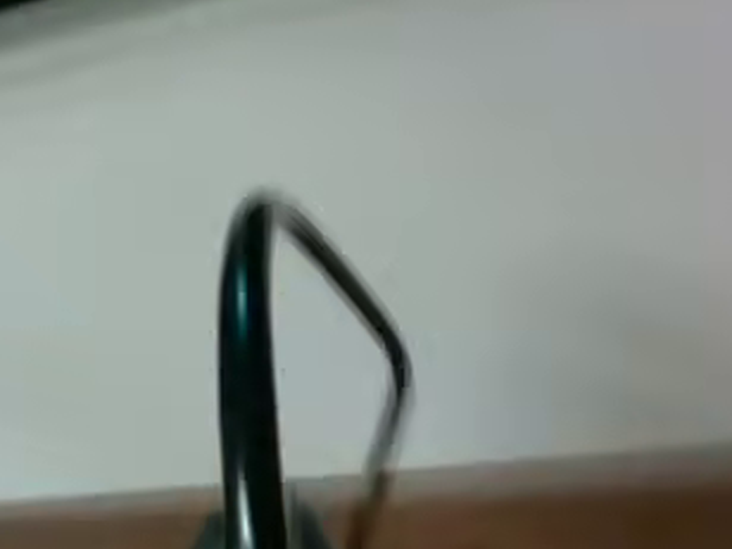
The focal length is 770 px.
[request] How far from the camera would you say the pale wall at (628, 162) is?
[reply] 44 cm from the camera.
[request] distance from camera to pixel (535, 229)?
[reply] Depth: 46 cm.
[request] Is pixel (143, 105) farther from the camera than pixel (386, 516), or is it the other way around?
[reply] It's pixel (386, 516).
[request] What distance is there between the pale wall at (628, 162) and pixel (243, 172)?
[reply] Close to 21 cm.
